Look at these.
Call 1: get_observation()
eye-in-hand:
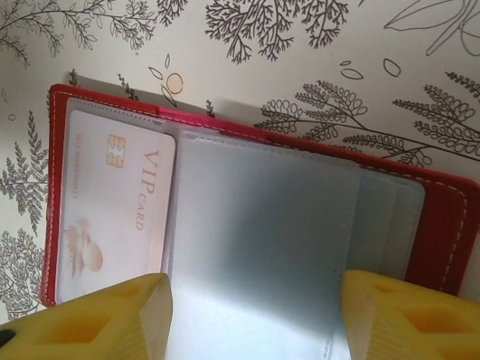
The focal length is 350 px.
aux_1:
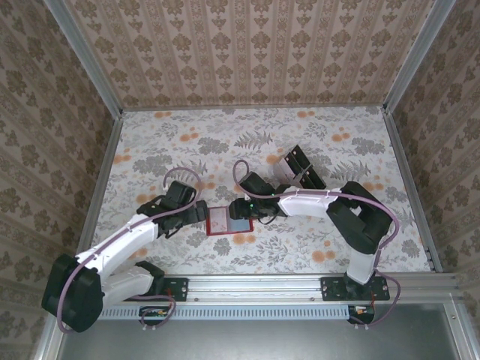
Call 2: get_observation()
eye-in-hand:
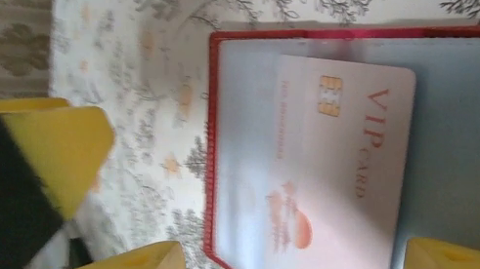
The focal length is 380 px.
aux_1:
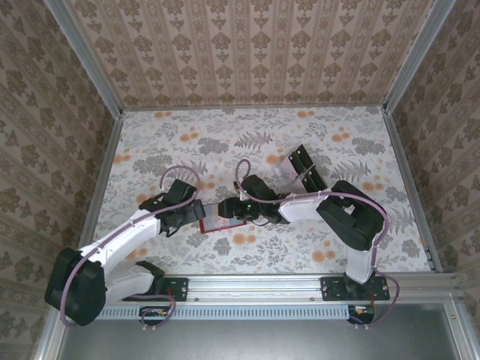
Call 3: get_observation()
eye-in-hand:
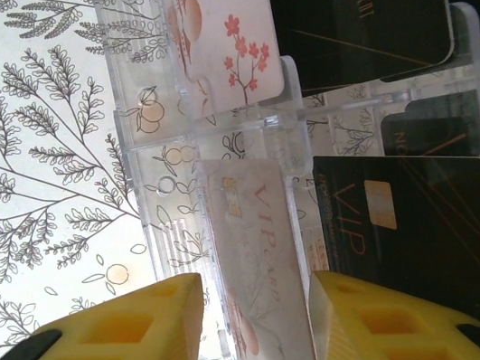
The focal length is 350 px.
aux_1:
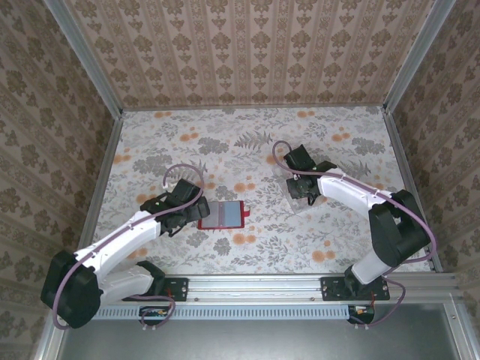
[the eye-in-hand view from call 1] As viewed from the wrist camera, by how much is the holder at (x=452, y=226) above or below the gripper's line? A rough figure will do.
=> 19 mm up in the wrist view.
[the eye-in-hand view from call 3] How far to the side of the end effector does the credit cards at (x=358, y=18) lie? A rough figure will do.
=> Best guess: 20 mm right.
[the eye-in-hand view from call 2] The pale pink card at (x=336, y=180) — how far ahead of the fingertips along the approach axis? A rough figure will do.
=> Estimated 32 mm.
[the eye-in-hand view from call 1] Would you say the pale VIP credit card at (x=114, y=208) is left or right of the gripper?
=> Pretty sure it's left.
